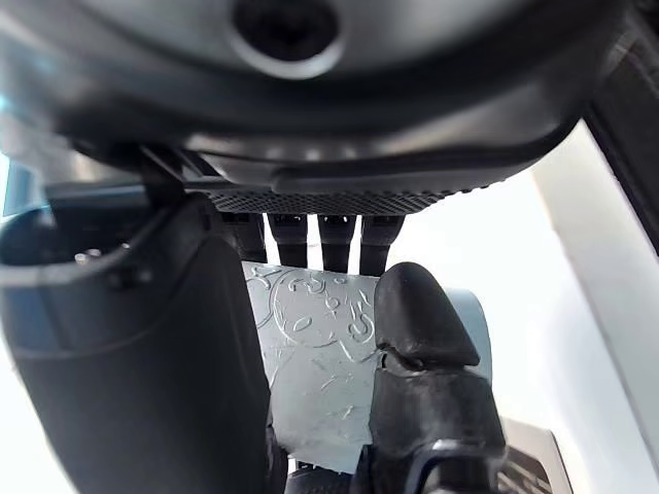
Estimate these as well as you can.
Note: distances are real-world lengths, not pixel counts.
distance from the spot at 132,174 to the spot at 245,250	74 mm.
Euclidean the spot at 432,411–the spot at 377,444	18 mm.
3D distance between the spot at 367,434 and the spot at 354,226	69 mm.
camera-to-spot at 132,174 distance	48 mm.
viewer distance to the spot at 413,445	65 mm.
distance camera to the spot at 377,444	75 mm.
